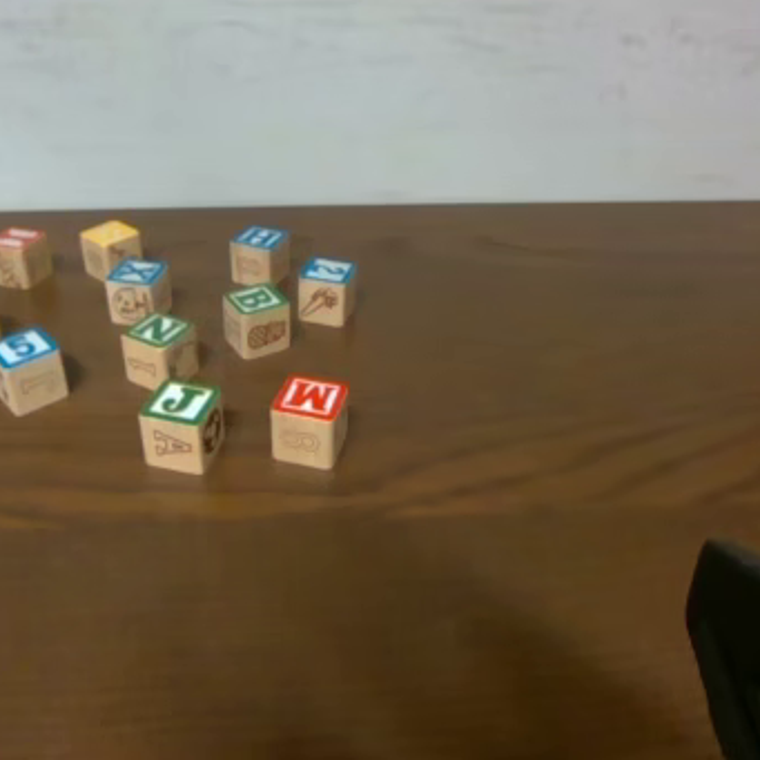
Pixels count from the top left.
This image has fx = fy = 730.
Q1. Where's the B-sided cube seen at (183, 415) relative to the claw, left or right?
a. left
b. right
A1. a

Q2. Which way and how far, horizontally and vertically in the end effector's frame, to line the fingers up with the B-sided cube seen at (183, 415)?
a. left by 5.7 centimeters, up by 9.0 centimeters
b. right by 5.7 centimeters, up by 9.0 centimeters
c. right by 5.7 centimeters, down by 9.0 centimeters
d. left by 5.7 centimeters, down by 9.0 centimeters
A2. d

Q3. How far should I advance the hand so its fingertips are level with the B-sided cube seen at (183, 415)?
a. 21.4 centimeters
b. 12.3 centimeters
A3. a

